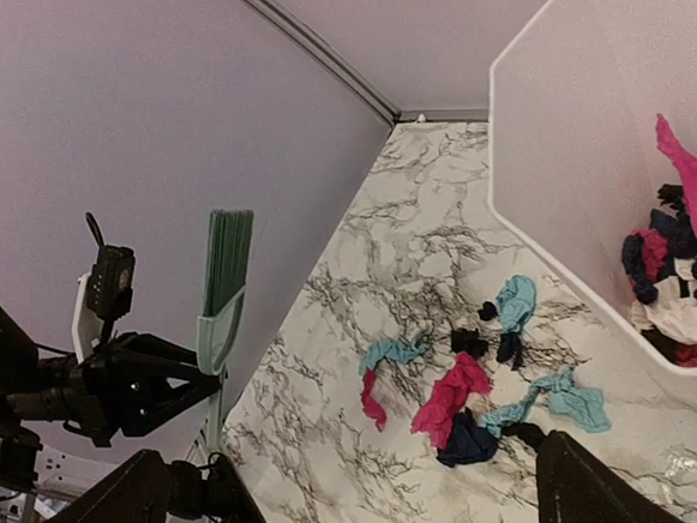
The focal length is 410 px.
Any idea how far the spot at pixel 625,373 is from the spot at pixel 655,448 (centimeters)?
7.6 cm
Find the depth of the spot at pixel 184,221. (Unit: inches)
26.6 in
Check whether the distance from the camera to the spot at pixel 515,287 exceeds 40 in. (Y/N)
N
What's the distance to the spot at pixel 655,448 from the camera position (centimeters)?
26.0 cm
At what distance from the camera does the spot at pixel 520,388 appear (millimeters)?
385 mm
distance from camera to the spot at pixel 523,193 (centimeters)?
16.4 cm
